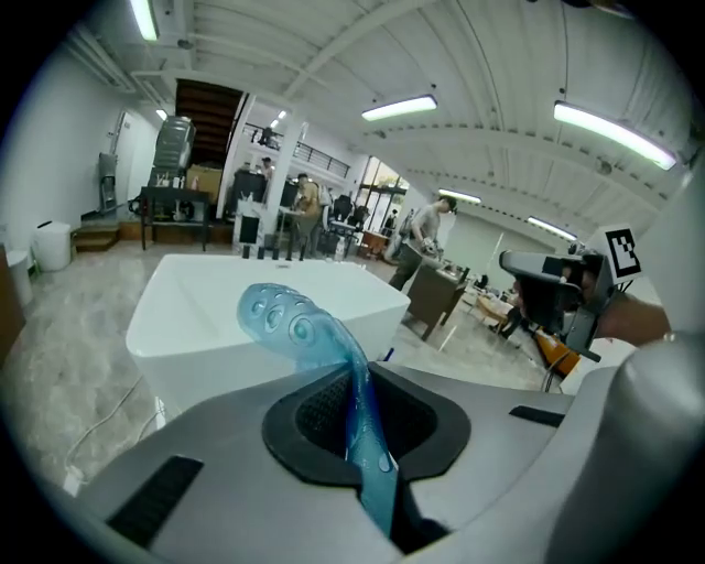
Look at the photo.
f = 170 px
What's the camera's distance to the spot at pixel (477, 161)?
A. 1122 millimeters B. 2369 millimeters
B

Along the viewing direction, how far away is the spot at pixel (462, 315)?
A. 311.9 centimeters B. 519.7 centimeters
A

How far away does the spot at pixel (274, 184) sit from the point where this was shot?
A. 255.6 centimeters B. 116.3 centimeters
A

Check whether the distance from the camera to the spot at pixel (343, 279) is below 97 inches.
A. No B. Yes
B

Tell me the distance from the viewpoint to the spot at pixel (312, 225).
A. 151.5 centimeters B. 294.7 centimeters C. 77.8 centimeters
B

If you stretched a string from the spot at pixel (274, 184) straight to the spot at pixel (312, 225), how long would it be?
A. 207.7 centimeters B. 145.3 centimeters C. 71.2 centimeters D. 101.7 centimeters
D

